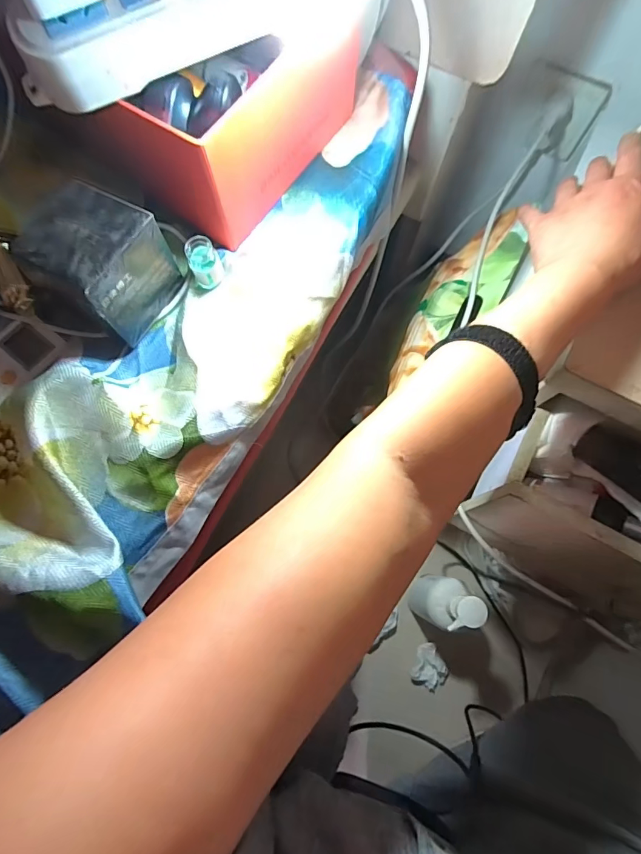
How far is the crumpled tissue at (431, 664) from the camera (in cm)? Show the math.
Edges: (429, 642), (429, 691)
True size ≈ 8.1 cm
Size in the image = 691 - 642 = 49 px
Focal length ≈ 420 px
Distance = focal length × true size / size in the image = 420 × 8.1 / 49 = 69.4 cm
